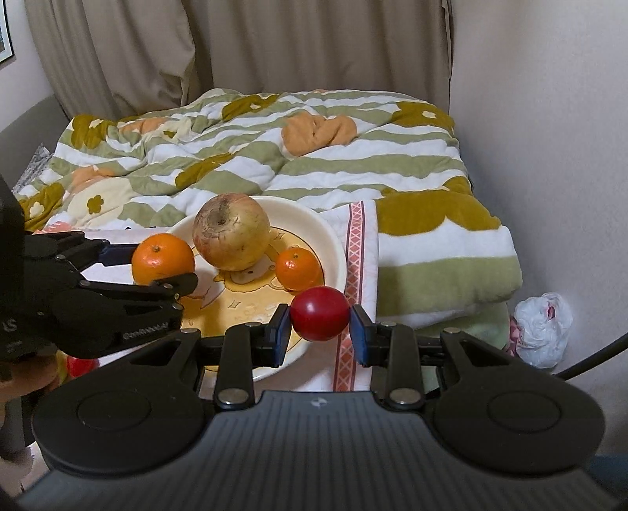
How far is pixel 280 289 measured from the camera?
0.852 feet

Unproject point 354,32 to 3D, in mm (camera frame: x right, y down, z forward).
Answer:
(158, -913, 1017)

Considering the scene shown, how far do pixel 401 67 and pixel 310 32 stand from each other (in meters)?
0.44

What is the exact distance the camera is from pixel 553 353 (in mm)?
408

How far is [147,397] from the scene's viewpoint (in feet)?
0.17

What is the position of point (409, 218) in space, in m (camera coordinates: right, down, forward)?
(0.145, -0.039, 0.444)

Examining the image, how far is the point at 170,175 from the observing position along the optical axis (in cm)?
76.0

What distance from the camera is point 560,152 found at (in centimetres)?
43.2

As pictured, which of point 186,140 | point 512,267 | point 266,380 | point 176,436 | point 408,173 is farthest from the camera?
point 186,140

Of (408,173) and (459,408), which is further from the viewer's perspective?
(408,173)

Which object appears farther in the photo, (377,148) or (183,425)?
(377,148)

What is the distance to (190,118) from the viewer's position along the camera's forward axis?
1.01 metres

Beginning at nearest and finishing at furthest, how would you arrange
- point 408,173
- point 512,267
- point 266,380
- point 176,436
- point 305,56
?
point 176,436 < point 266,380 < point 512,267 < point 408,173 < point 305,56

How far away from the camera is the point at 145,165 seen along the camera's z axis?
2.917ft

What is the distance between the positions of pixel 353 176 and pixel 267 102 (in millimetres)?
659

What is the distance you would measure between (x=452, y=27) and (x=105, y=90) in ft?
5.62

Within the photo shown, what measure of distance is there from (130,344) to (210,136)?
3.038 ft

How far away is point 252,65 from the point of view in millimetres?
1192

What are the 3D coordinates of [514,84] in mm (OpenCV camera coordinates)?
(514, -416, 550)

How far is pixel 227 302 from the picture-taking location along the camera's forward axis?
0.26 metres

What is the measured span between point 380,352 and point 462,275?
1.097 feet

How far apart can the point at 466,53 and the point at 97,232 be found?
118.3cm

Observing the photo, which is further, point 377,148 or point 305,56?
point 305,56
